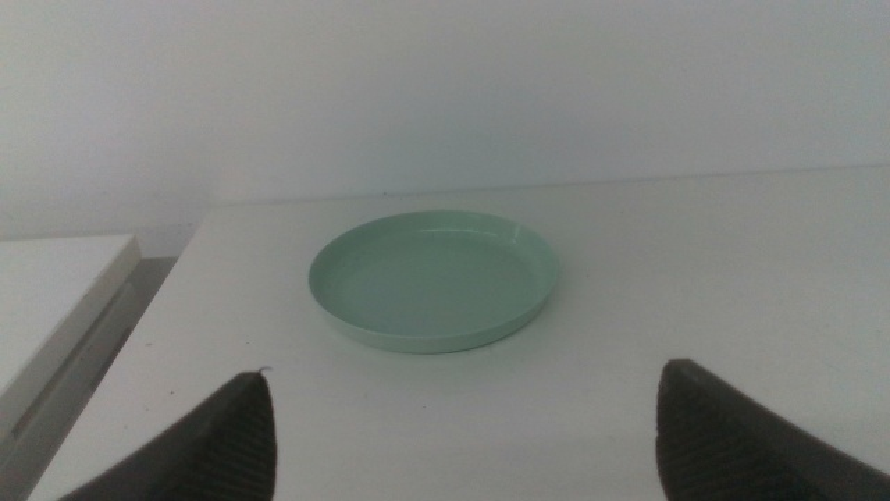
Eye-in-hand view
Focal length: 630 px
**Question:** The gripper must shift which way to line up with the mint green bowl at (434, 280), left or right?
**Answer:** left

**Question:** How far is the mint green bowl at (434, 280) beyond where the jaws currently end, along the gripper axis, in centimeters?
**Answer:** 34.2 cm

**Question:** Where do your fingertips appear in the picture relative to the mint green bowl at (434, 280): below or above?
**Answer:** below

